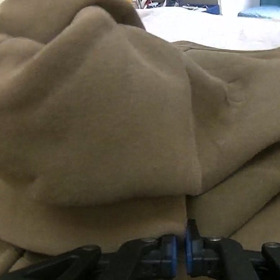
Query: The spot at x=226, y=25 or the spot at x=202, y=264: which one is farther away from the camera?
Result: the spot at x=226, y=25
Query: What's the as-the-crow-flies distance from the spot at x=161, y=22 to the spot at x=180, y=217? No need to be exact.
Result: ~24 in
Query: how far away is the spot at x=146, y=175 from the spot at x=226, y=25
No need to be exact.
Result: ~22 in
